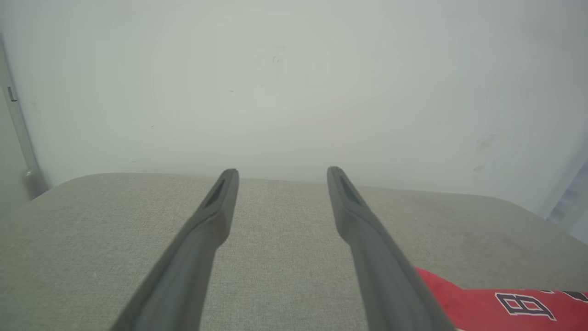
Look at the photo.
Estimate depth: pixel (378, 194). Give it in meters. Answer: 0.51 m
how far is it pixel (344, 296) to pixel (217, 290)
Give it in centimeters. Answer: 14 cm
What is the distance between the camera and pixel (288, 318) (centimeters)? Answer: 23 cm
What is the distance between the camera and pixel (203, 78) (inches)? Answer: 23 in
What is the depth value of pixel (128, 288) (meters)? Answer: 0.23 m
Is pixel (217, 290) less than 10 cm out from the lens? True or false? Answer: False
